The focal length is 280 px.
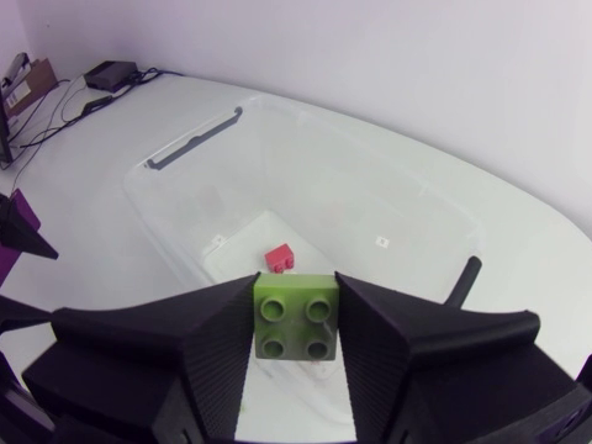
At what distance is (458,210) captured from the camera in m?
0.202

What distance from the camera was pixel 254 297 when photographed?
0.095 meters

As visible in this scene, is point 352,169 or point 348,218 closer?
point 352,169

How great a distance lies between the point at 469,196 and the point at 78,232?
0.712 metres

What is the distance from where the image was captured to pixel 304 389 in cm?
28.1

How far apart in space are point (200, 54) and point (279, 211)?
1.769ft

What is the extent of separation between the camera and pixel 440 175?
0.467 metres

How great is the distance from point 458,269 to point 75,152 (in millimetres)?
781

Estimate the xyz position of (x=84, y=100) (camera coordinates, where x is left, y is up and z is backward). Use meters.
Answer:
(0.728, 0.403, -0.690)

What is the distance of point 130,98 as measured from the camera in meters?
0.654

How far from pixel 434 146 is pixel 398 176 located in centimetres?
37.5

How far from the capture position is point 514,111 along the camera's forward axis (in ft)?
1.198

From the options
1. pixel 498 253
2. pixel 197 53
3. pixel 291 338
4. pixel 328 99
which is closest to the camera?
pixel 291 338

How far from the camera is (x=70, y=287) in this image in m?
0.335

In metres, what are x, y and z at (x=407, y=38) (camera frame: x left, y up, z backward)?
(-0.194, 0.316, -0.383)

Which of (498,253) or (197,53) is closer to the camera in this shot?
(498,253)

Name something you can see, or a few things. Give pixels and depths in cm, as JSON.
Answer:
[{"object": "lime-green brick", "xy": [295, 316], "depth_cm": 9.6}]

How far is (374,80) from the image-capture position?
1.590 ft
